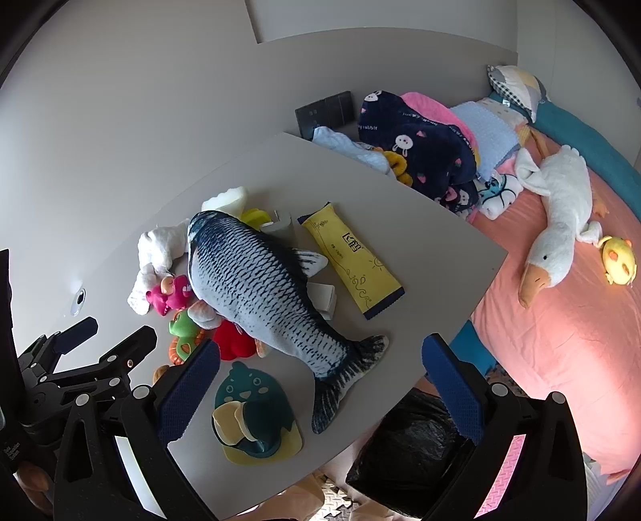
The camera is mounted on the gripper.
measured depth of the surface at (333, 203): 326 mm
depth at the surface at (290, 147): 438 mm
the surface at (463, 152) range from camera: 405 mm
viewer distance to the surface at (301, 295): 201 mm
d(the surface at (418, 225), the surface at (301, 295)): 176 mm
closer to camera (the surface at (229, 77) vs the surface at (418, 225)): the surface at (418, 225)
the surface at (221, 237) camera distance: 218 mm
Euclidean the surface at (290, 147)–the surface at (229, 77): 196 mm
